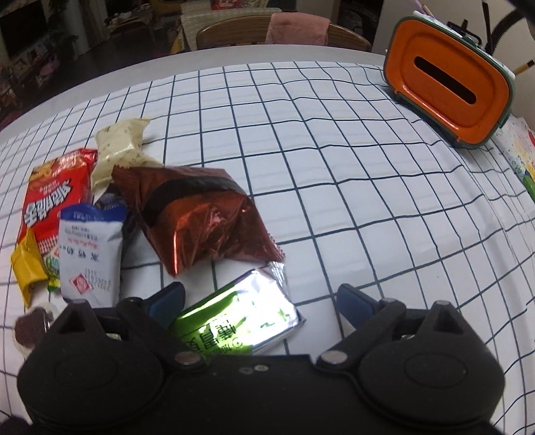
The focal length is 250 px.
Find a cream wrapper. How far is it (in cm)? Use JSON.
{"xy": [117, 147], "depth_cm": 18.3}
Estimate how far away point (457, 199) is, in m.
0.22
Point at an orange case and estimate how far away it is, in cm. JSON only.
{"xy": [448, 87], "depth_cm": 22.1}
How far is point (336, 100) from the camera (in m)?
0.29
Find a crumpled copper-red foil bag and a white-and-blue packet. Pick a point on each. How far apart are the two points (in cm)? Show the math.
Crumpled copper-red foil bag: at (201, 218), depth ≈ 12.3 cm
White-and-blue packet: at (90, 254), depth ≈ 13.5 cm
Difference in the image plane ≈ 8.5 cm
Depth difference = 13.5 − 12.3 = 1.2 cm
Distance = √(difference in the image plane² + depth difference²) = √(8.5² + 1.2²) = 8.6 cm
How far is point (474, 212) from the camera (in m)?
0.21
